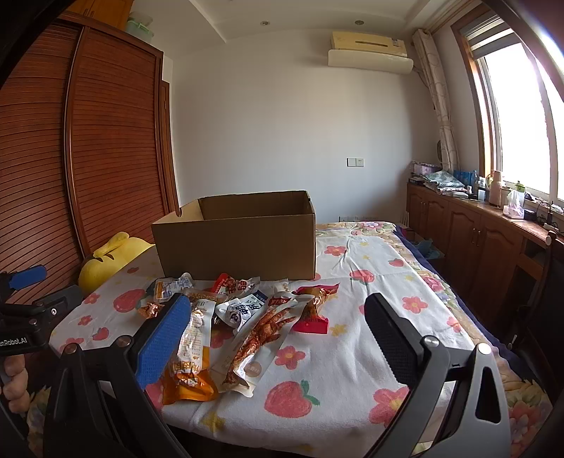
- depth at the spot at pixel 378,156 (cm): 177.7
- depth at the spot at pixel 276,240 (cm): 33.9
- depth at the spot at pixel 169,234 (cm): 34.9
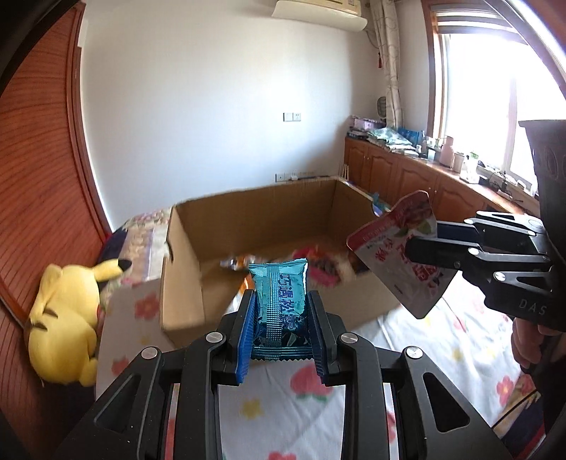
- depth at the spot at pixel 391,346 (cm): 23.0
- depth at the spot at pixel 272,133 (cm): 168.7
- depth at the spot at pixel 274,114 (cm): 159.4
